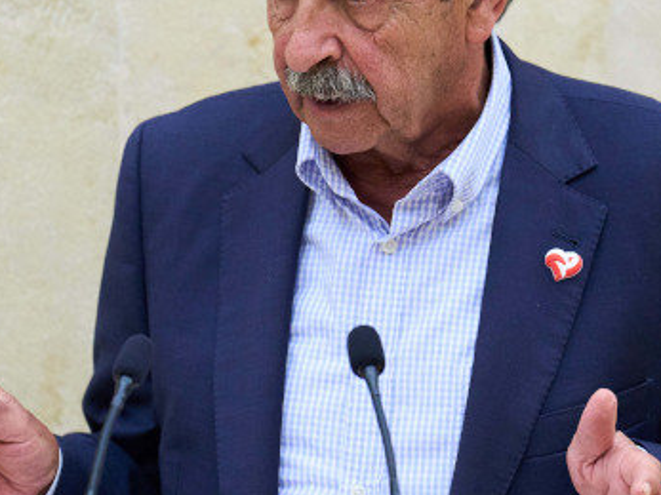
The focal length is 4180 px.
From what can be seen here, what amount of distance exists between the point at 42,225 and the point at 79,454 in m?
2.59

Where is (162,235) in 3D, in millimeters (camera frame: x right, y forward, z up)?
(-214, 5327, 16)

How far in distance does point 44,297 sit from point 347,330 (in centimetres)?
269

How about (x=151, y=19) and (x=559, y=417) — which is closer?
(x=559, y=417)

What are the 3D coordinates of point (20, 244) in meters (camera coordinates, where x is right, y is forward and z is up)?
(-0.57, 7.63, 0.01)

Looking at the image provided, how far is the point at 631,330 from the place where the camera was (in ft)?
16.5

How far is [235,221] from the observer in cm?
524

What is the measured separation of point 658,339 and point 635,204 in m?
0.18

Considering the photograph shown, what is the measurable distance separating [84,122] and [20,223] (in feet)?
0.74

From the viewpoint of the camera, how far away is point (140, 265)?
536 centimetres

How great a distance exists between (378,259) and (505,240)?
172 mm

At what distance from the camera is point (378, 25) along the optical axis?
4.86 m

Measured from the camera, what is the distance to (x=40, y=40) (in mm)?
7481

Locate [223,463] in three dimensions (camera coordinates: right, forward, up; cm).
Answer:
(-13, 497, -26)

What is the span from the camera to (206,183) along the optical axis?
536cm

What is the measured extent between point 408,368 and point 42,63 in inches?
104

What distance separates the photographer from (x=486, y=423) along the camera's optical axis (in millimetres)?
4838

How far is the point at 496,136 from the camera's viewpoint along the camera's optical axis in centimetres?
520

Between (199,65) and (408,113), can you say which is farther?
(199,65)

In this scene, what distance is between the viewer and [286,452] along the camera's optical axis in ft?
16.4

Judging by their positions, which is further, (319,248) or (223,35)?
(223,35)
